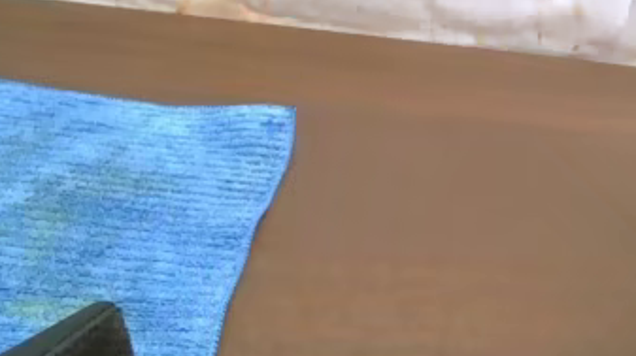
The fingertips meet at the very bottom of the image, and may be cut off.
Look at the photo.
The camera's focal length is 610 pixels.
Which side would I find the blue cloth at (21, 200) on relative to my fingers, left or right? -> Left
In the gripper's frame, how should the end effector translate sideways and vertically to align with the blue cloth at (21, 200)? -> 0.230 meters left, 0.123 meters down
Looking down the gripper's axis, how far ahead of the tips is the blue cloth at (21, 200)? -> About 0.201 meters
